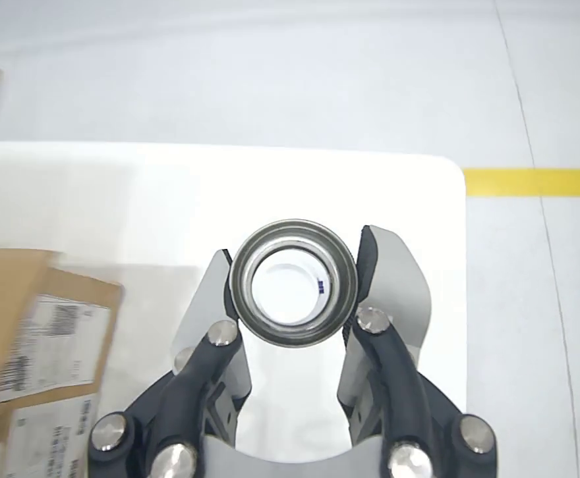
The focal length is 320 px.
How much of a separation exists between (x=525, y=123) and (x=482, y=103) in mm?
152

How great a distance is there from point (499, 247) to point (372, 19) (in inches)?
37.25

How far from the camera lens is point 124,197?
37.7cm

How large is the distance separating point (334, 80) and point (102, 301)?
3.384 ft

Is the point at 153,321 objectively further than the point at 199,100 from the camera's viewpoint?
No

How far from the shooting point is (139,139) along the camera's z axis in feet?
3.592

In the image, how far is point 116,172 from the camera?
38.7 centimetres

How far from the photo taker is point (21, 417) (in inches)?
9.40

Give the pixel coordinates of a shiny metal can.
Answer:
(293, 284)

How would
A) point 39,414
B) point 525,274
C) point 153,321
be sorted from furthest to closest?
point 525,274, point 153,321, point 39,414

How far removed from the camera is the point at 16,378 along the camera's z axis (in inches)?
9.15

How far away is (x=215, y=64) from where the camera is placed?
115.9 centimetres

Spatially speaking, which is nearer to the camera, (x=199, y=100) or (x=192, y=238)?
(x=192, y=238)

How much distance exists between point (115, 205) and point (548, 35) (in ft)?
4.979

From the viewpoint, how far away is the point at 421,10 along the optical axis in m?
1.145

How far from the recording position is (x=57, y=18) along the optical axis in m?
1.336

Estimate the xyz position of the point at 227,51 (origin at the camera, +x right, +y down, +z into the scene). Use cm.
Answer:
(-23.9, -68.4, 117.4)

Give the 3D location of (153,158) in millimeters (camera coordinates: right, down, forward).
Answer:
(-164, -92, 386)
